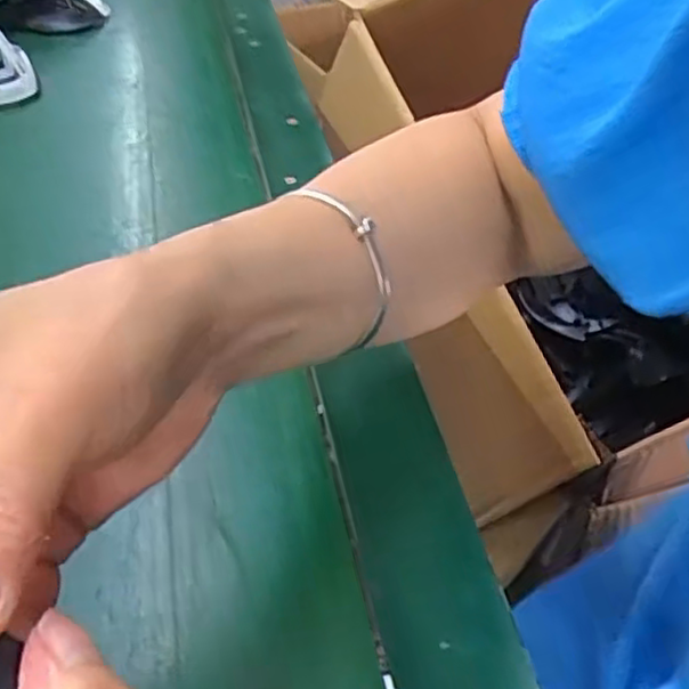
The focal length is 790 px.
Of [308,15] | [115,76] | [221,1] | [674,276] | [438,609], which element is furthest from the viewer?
[308,15]

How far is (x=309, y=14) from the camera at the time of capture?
122.2 cm

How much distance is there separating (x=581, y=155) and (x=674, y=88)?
0.04 metres

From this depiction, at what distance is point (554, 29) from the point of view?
0.28 meters

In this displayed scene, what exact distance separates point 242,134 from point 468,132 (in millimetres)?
279

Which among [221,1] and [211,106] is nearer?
[211,106]

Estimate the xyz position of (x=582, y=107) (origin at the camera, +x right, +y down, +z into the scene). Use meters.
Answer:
(0.079, -0.079, 0.267)

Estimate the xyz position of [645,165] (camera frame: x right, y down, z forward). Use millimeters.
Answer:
(95, -56, 254)

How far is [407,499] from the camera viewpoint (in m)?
0.34

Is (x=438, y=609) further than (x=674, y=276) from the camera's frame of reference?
Yes

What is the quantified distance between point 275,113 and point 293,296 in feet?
1.24

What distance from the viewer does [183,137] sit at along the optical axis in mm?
570

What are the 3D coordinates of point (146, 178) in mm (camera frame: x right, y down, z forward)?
(-127, -106, 510)

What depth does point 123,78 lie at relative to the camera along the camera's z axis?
64.7cm

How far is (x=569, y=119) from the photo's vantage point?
10.64 inches

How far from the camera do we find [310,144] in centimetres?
56.9

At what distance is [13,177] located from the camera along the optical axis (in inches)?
22.73

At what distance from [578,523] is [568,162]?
302 mm

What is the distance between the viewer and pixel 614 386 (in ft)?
1.94

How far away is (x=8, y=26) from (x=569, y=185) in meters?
0.60

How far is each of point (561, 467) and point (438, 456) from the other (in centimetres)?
14.2

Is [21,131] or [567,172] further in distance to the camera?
[21,131]

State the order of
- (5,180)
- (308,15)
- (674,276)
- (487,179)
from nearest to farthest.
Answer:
(674,276), (487,179), (5,180), (308,15)
